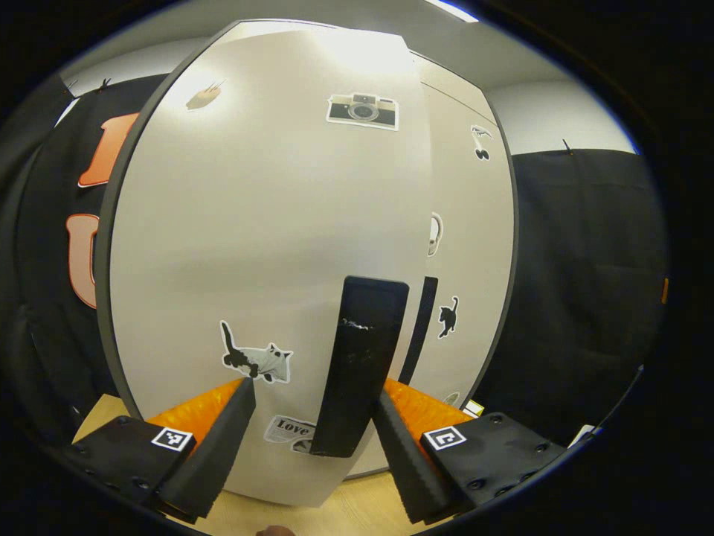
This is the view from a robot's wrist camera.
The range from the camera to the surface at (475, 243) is 27.2 centimeters.
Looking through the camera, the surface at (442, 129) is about 23.8 centimeters away.
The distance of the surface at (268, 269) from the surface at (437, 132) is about 26.4 centimeters.
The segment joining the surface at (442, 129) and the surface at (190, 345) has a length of 36.0 centimeters.
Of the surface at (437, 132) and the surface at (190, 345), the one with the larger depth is the surface at (437, 132).
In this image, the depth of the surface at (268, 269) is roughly 13.0 centimeters.
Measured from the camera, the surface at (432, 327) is 26.2 centimeters away.
